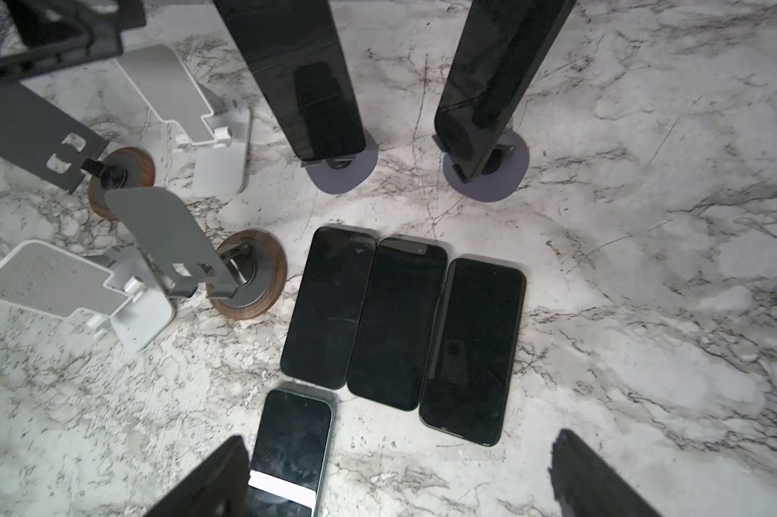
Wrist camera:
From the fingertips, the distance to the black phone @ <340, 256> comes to 0.246 m.
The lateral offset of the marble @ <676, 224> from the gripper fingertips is 0.260 m right.
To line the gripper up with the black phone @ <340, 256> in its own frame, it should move 0.047 m left and 0.044 m down.
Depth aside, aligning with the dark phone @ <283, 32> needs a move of 0.069 m left and 0.127 m up.
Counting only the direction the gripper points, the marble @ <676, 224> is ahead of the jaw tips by 0.209 m.
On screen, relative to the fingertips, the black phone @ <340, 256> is higher.
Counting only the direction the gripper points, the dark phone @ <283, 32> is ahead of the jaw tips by 0.203 m.
